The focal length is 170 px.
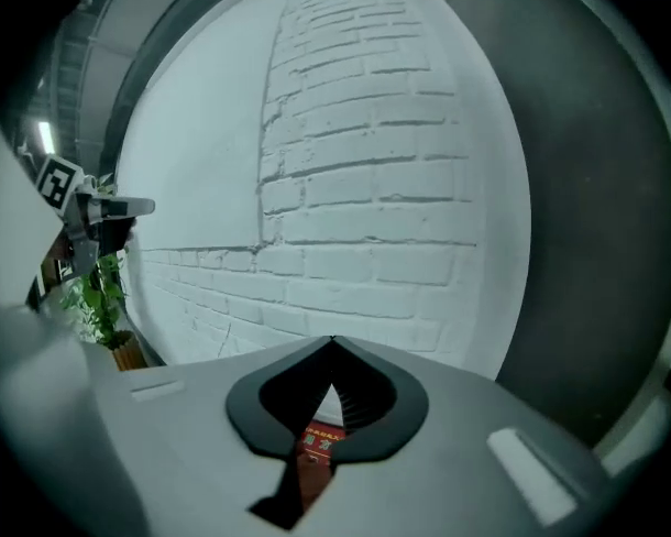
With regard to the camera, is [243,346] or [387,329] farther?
[243,346]

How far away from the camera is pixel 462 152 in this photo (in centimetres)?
20.2

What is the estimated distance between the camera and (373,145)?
23.4 centimetres

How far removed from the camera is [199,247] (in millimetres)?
355

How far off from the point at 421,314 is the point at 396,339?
7.0 cm

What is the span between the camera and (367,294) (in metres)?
0.29

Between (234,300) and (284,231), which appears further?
(234,300)

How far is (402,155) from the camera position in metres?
0.23

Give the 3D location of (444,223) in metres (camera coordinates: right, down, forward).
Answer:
(0.180, -0.073, 0.238)

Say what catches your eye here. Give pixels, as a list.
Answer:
- red box [320, 437]

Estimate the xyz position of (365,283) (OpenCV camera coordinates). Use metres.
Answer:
(0.054, 0.027, 0.291)

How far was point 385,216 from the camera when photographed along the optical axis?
25.9cm

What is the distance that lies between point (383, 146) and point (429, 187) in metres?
0.10

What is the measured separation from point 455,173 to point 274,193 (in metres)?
0.32

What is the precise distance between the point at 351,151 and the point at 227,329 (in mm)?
521

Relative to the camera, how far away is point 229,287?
14.26 inches

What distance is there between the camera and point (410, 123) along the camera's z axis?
20.9 cm

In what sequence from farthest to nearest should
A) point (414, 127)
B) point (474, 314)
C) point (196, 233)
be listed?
point (196, 233) > point (474, 314) > point (414, 127)
